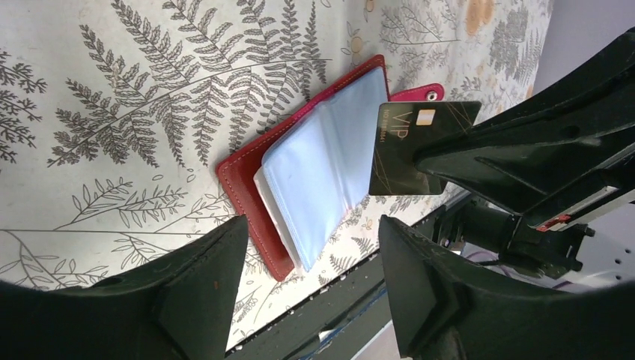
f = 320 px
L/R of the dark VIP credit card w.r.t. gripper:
right
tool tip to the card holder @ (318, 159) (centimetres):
7.3
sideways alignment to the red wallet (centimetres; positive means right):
-4.4
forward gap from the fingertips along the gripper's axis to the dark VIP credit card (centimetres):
6.1
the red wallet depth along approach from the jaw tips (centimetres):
4.1
